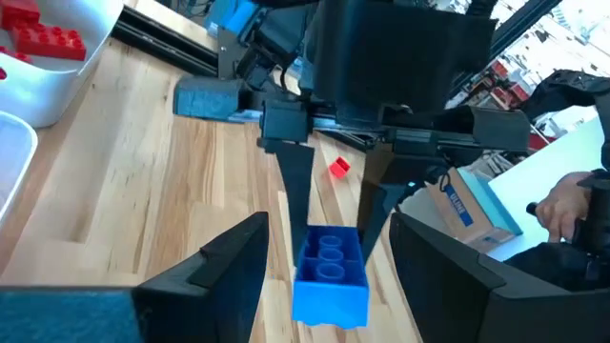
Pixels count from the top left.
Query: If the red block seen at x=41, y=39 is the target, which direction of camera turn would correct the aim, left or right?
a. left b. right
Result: a.
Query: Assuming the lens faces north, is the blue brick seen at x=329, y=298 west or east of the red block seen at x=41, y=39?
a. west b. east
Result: b.
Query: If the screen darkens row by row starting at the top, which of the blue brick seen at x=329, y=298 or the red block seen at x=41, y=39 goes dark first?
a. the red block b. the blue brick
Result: a.
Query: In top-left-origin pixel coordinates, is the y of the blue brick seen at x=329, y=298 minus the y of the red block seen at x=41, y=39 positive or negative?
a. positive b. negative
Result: a.
